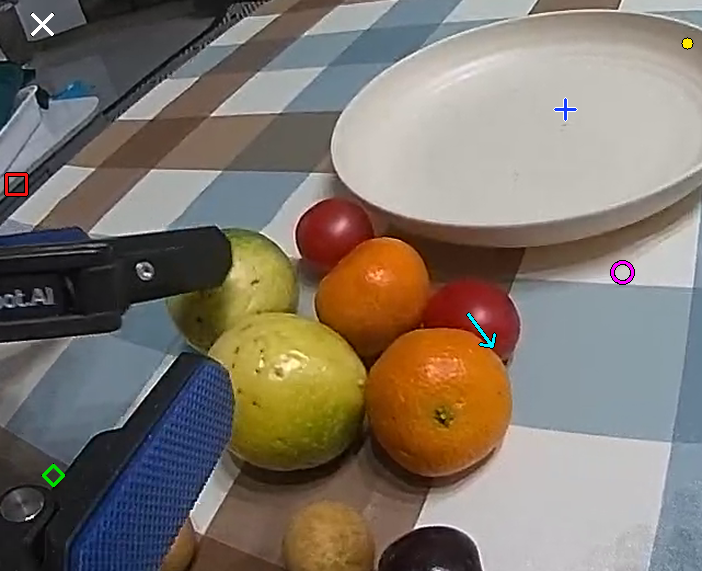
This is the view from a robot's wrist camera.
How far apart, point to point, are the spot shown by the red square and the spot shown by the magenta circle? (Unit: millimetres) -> 778
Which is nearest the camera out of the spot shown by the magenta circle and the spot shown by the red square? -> spot shown by the magenta circle
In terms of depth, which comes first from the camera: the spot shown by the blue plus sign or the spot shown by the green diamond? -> spot shown by the green diamond
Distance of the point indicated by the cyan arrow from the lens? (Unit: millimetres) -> 202
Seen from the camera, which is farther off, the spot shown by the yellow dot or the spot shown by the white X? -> spot shown by the white X
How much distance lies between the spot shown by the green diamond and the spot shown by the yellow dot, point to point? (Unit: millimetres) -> 356
